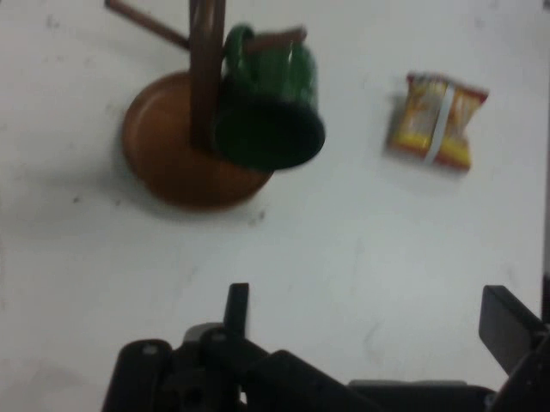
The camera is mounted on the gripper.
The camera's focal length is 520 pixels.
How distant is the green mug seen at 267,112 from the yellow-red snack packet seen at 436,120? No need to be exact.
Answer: 8 inches
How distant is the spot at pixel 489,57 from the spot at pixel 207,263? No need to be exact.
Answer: 16 inches
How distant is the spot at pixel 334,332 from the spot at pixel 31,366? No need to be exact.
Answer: 10 inches
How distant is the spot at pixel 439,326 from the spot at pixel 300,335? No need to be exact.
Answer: 5 inches
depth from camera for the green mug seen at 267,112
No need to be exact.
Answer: 16 inches
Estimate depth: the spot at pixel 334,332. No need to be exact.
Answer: 18 inches
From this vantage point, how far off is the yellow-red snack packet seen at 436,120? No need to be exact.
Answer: 20 inches
